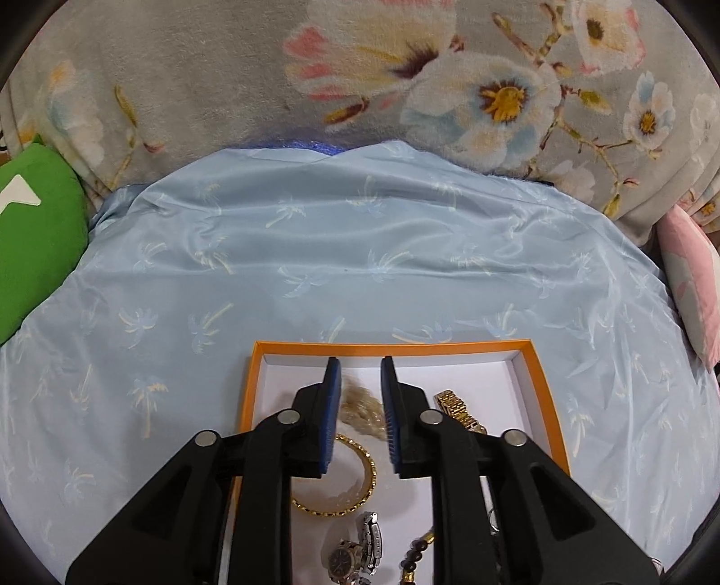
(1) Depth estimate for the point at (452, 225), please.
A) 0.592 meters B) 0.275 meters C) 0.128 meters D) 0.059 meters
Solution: B)
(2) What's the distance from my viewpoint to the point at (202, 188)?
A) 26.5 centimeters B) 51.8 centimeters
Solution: A)
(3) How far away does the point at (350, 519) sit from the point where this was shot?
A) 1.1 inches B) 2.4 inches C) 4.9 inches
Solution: C)
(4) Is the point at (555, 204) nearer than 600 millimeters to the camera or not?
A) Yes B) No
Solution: A)
